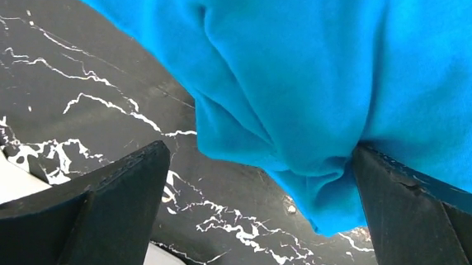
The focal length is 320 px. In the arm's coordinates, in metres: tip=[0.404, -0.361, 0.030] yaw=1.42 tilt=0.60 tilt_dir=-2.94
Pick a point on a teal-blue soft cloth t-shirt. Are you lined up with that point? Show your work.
Teal-blue soft cloth t-shirt: at (319, 31)
Spot straight below the gripper: (261, 151)
Offset right in the picture ≈ 0.025 m
Offset up in the picture ≈ 0.055 m
Picture right, in the arm's axes = (cos(yaw), sin(yaw)) = (cos(1.42), sin(1.42)) = (0.150, 0.989)
Picture up, in the arm's axes = (-sin(yaw), cos(yaw)) = (-0.989, 0.150)
Move = offset right × picture right + offset up × picture up = 0.025 × (0.150, 0.989) + 0.055 × (-0.989, 0.150) = (-0.051, 0.033) m
New position = tip + move = (0.404, -0.361) + (-0.051, 0.033) = (0.353, -0.328) m
Distance to move = √((-0.051)² + 0.033²) = 0.061 m
Lined up (within 0.02 m)? 0.061 ≥ 0.02, so no
